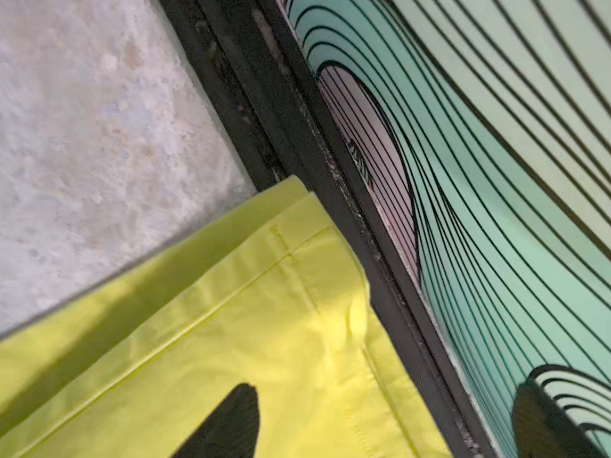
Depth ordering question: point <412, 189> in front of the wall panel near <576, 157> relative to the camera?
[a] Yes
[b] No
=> b
